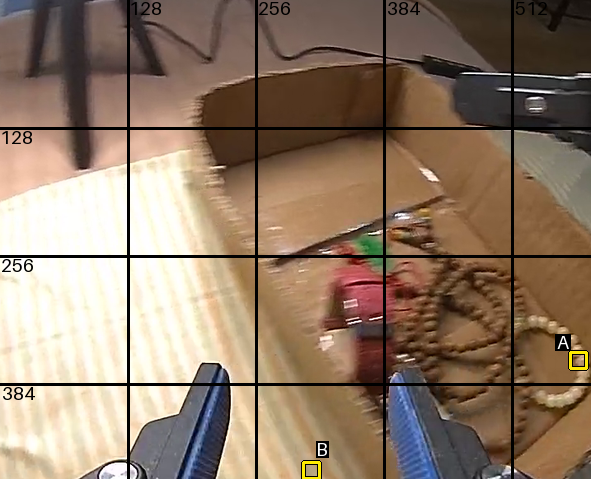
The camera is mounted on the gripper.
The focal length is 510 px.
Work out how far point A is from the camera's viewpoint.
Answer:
26.6 centimetres
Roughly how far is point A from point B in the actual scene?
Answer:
17.4 centimetres
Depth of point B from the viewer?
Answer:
21.6 centimetres
